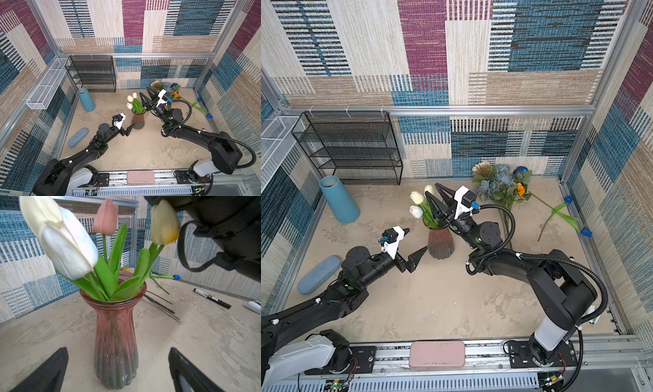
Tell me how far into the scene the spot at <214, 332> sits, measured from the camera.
About 0.381 meters from the camera.
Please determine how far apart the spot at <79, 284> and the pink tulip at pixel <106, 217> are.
It comes to 0.099 meters.
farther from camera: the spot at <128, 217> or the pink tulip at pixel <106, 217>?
I think the spot at <128, 217>.
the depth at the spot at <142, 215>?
Somewhere near 0.720 meters.
